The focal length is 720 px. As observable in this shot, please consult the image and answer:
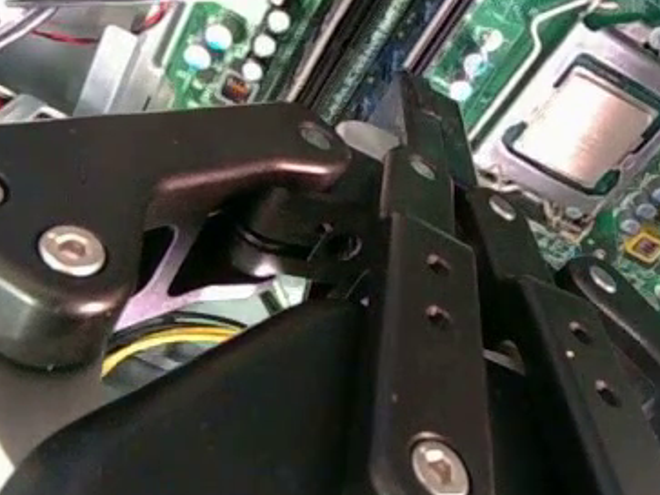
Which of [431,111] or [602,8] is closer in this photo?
[431,111]

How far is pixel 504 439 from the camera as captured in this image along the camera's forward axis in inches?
3.33

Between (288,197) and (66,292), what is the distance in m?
0.049

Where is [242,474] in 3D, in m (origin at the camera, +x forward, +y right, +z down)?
(0.067, -0.008, 0.020)

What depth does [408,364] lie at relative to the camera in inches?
3.04

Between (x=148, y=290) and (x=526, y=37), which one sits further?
(x=526, y=37)

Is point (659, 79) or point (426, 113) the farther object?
point (659, 79)

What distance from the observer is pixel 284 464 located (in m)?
0.070

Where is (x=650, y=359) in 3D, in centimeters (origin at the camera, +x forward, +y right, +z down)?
(10.9, 4.9, 1.7)

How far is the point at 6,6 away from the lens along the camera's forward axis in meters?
0.152

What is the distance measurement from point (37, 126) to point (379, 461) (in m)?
0.058

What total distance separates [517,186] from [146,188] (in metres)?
0.160

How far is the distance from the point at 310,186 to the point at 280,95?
9.7cm

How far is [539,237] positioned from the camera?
241 mm

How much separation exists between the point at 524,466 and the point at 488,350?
0.026m

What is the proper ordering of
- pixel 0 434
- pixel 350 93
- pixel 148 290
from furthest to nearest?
1. pixel 350 93
2. pixel 148 290
3. pixel 0 434

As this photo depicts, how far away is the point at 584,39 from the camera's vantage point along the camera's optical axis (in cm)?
19.1

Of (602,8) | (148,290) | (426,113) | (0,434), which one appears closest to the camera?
(0,434)

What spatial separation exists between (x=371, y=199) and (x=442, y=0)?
9.7 centimetres

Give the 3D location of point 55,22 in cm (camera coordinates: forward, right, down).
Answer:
(22.8, -8.8, -7.2)

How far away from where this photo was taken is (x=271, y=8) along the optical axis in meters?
0.193

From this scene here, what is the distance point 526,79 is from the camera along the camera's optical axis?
0.668 ft

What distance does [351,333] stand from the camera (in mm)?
88
